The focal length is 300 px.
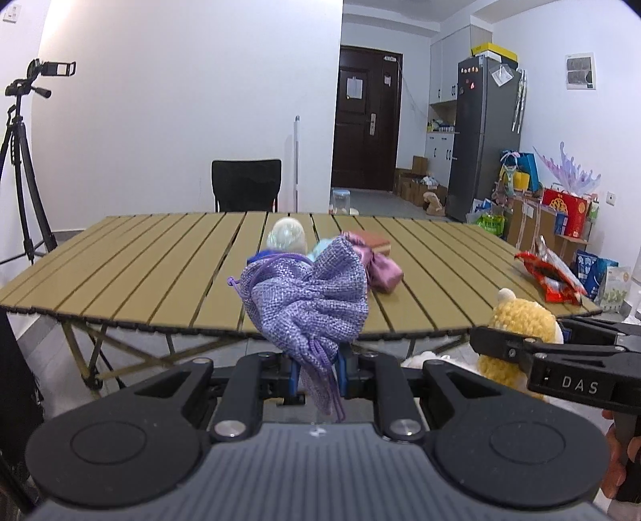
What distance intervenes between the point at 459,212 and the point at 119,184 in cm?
310.7

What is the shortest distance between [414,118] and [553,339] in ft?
14.857

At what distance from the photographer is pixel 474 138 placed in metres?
2.428

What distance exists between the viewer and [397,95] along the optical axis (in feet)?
12.214

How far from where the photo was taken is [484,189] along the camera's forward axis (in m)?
2.528

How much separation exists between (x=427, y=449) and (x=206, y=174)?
81.21 inches

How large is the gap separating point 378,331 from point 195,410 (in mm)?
288

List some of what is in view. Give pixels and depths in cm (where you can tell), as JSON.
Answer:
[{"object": "black chair", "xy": [246, 184], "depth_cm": 144.3}, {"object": "purple woven drawstring pouch", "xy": [308, 296], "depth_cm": 12.5}, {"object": "clear jar", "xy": [341, 200]}, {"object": "plush", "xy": [521, 316], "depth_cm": 16.5}, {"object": "grey fridge", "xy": [485, 132], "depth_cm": 230.7}, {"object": "dark door", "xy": [367, 116], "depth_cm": 383.9}]

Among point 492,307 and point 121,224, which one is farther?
point 121,224

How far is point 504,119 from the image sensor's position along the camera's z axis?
2.248m

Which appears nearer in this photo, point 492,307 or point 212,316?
point 212,316

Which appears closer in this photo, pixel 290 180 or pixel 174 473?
pixel 174 473

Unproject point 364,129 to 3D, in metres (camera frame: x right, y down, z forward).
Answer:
(0.633, -1.979, 3.908)

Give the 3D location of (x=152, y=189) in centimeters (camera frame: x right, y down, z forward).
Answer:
(-119.0, -55.9, 183.0)

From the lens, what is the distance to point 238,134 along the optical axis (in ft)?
5.774

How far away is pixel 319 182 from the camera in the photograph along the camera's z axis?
6.358 feet

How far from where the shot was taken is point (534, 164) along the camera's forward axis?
2.053 m

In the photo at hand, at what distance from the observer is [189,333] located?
32.1 cm
